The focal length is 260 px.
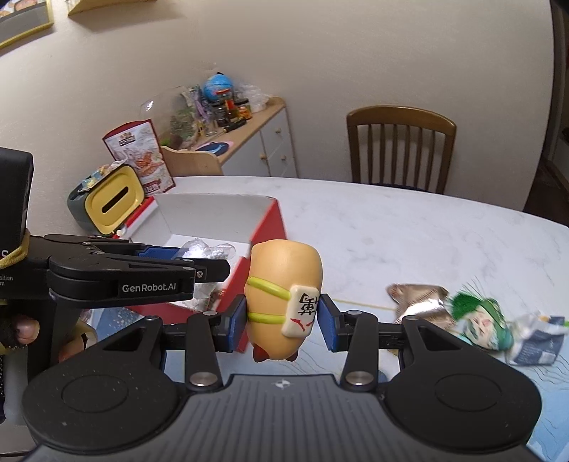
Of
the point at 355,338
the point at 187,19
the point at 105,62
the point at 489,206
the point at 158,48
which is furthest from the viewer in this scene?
the point at 187,19

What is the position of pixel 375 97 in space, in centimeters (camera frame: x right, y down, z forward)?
(39.9, -59.3, 97.0)

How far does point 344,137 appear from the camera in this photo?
1154mm

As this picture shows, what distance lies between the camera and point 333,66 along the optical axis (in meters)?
0.94

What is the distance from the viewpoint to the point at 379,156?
1.05 metres

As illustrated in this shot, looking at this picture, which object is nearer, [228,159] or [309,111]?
[228,159]

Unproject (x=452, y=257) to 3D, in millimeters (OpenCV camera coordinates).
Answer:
(292, 34, 387)

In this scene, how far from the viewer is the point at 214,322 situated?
0.316 ft

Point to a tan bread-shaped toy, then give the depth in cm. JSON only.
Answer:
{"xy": [283, 284], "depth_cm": 13.0}

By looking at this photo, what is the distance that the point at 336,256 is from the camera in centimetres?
44.0

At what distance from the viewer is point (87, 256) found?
12.8cm

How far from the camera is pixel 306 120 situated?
3.802 feet

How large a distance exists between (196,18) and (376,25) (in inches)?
32.13

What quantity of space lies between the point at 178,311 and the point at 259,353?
0.20 meters

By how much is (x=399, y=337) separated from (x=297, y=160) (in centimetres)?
131.4

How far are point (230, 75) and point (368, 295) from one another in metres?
1.19

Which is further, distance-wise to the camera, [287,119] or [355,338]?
[287,119]

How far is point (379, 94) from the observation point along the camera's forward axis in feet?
3.12
